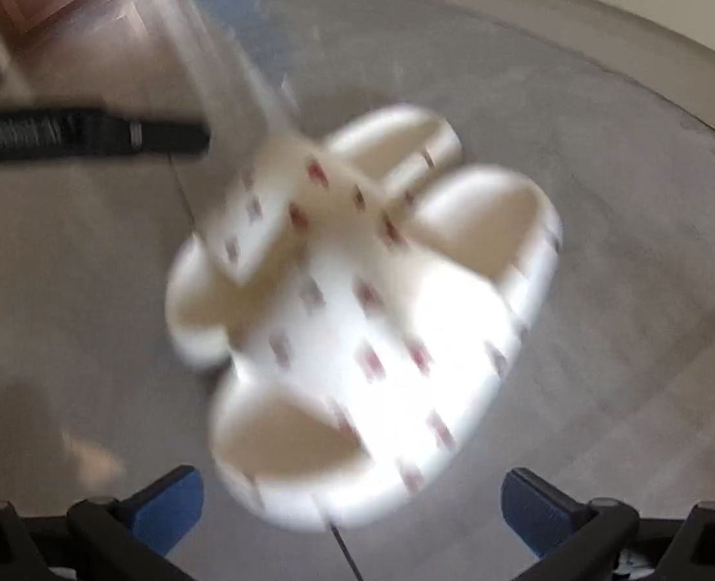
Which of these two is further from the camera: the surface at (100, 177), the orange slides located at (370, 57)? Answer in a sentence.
I can't spot any orange slides.
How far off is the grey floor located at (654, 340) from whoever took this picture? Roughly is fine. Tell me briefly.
22cm, roughly.
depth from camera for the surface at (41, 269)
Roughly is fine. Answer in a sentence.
That's 42cm.
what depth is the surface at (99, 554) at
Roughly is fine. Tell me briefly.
Depth: 6cm.
